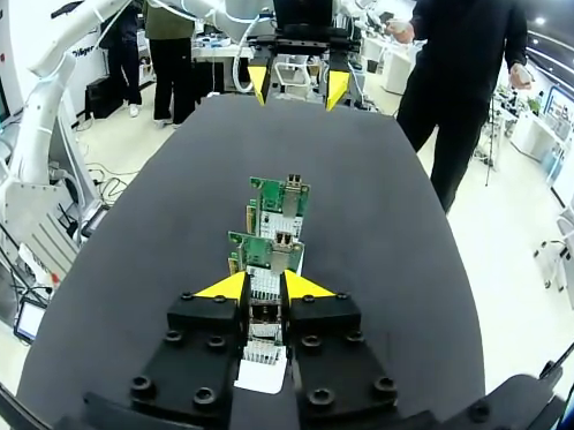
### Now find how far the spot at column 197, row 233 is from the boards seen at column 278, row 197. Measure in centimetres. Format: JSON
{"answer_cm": 18.4}

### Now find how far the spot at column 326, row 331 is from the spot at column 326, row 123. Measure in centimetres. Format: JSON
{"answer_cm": 67.5}

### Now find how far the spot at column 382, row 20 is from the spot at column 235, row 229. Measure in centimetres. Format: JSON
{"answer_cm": 256.1}

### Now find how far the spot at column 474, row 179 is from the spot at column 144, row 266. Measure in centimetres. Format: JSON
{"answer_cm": 266.1}

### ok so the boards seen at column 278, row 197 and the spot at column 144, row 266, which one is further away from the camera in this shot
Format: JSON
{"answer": "spot at column 144, row 266"}

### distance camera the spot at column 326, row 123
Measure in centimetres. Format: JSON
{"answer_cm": 67.1}

